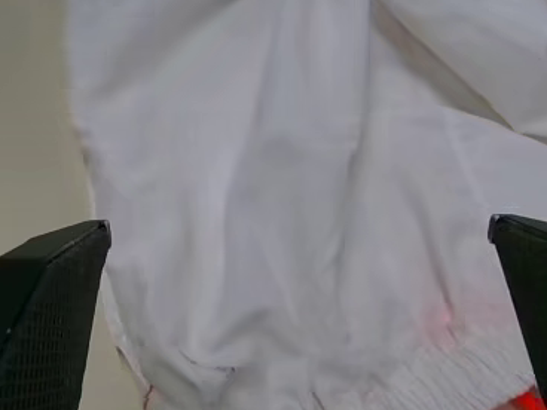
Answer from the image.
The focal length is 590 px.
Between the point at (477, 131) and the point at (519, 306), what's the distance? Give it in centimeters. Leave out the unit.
15.8

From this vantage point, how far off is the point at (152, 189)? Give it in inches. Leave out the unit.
8.6

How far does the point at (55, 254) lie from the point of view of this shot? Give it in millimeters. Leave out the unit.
78

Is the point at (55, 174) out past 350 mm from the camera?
No

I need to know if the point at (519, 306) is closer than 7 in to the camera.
Yes

